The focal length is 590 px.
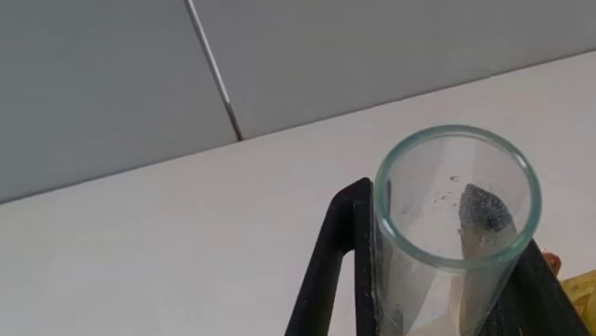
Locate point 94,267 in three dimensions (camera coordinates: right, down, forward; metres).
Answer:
(-0.109, 0.055, 0.330)

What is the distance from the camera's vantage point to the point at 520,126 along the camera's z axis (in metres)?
0.34

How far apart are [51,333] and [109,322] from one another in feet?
0.10

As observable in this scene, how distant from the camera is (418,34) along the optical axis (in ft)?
1.11

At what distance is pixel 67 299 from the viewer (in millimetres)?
320

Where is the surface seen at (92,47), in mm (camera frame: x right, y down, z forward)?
(-99, -58, 308)

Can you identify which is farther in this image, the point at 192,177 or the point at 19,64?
the point at 192,177

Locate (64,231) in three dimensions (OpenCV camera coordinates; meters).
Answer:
(-0.132, 0.037, 0.351)

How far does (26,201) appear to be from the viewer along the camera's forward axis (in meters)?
0.37

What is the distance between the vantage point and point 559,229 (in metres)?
0.29

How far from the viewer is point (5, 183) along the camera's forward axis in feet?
1.18

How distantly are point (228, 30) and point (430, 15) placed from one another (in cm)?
11.1

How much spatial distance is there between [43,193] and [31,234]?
30mm

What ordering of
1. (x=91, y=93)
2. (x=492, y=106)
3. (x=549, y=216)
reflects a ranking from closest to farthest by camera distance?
(x=549, y=216), (x=91, y=93), (x=492, y=106)

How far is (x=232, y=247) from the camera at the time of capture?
322 millimetres

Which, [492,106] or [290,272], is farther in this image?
[492,106]

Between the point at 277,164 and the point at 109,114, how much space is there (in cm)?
9.6

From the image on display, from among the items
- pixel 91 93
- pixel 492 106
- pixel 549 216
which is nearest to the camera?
pixel 549 216

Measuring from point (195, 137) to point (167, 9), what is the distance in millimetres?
86

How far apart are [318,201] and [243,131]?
69 millimetres

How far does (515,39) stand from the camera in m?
0.36

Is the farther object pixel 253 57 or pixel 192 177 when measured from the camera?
pixel 192 177

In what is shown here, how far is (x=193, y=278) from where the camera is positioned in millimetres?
314
